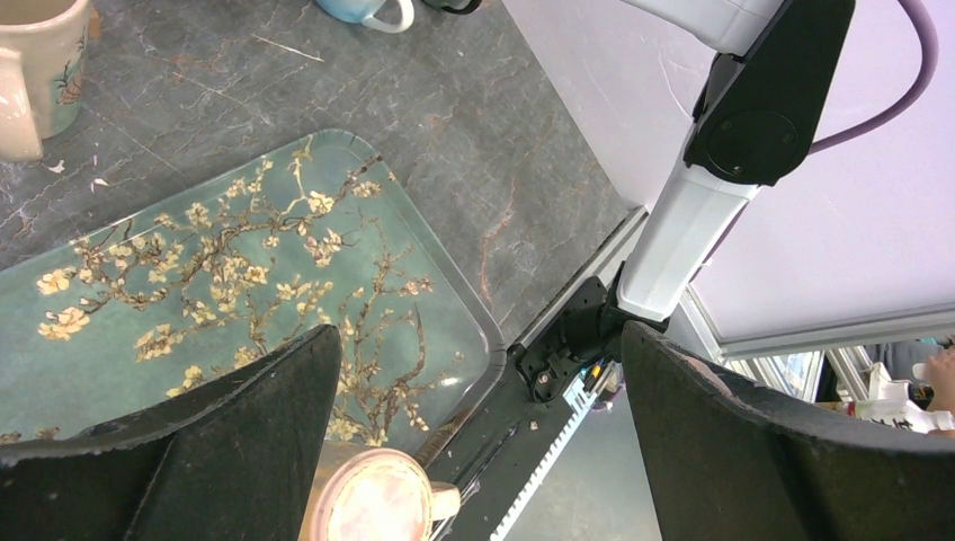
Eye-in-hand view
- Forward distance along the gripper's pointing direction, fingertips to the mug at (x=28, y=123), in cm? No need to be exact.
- 14 cm.
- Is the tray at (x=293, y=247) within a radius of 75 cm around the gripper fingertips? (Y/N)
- Y.
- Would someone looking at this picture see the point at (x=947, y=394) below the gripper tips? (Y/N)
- Y.
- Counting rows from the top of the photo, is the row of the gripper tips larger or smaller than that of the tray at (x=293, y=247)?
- Larger.
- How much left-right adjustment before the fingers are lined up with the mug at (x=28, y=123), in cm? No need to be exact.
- 23 cm left.
